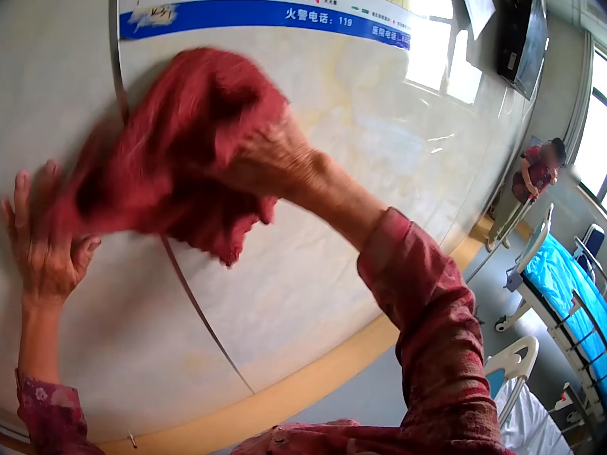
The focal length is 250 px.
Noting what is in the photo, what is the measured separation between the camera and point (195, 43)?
0.447 ft

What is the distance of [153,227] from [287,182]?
0.144 metres

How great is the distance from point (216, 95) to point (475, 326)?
30.9 cm

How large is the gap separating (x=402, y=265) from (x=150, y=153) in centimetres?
23.8

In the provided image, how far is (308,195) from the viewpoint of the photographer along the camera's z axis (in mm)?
225

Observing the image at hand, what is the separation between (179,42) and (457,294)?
0.335 metres

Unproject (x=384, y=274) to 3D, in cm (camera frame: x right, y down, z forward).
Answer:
(8.3, 4.9, 23.9)

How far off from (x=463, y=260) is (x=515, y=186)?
770 millimetres

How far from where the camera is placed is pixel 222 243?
0.941 ft

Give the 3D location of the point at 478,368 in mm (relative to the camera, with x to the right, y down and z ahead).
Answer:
(160, 128, 151)

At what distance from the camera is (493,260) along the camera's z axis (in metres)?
1.586

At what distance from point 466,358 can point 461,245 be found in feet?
6.361

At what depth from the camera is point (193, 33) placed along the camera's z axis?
13.4 centimetres

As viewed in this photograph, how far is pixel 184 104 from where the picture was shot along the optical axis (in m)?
0.143

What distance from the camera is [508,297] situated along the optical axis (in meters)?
1.332

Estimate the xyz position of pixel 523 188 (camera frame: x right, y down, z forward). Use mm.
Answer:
(1810, -303, 1377)

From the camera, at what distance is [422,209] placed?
1.662m

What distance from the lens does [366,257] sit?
245 mm
